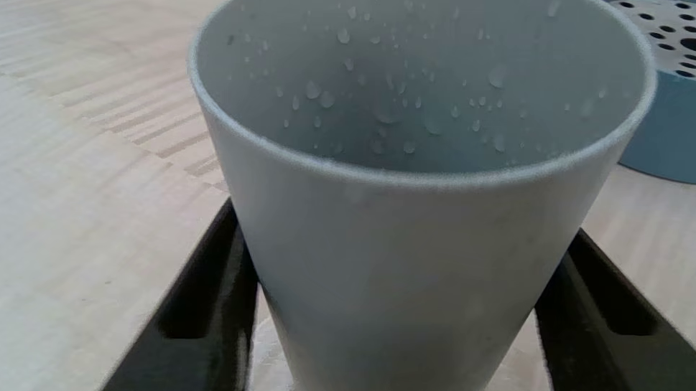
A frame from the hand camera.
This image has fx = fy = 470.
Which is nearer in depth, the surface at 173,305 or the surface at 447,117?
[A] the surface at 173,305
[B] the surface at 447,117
[A]
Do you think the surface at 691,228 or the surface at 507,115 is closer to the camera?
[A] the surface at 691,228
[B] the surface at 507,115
[B]
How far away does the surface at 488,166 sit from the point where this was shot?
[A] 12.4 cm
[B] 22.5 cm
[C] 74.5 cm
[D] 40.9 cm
[A]
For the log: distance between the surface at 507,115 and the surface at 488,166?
1.4 cm.
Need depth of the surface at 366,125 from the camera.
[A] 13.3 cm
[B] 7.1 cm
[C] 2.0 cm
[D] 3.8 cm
[A]
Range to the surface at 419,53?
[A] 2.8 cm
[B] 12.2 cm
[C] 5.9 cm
[B]
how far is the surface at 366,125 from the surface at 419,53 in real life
2.4 cm.
